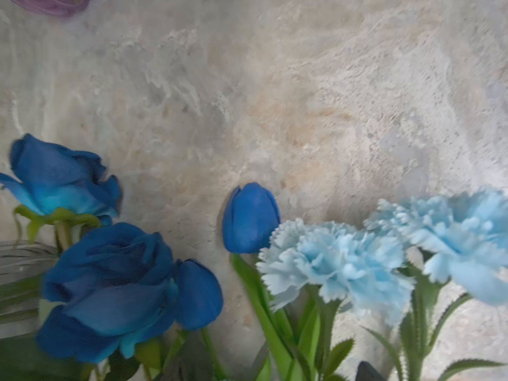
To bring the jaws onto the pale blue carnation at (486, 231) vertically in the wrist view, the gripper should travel 4.6 cm up.
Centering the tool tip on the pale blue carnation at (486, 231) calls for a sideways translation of 7.8 cm right.
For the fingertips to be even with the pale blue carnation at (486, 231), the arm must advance 1.7 cm.
